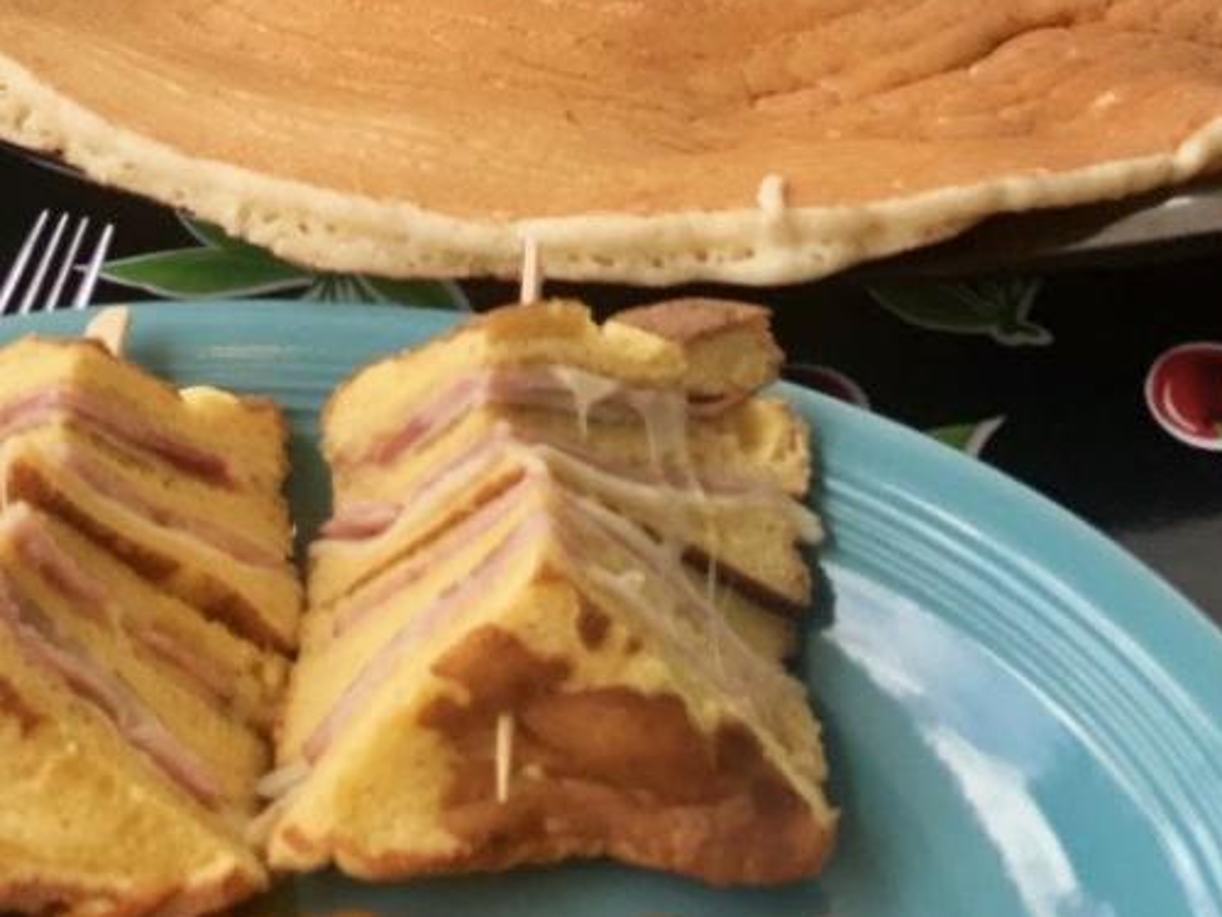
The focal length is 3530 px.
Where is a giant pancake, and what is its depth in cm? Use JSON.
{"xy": [709, 13], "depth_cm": 92.0}
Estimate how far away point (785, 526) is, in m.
0.742
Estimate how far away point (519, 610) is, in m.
0.692
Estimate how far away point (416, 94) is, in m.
0.886
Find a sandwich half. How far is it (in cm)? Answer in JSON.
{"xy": [560, 607], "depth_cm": 69.3}
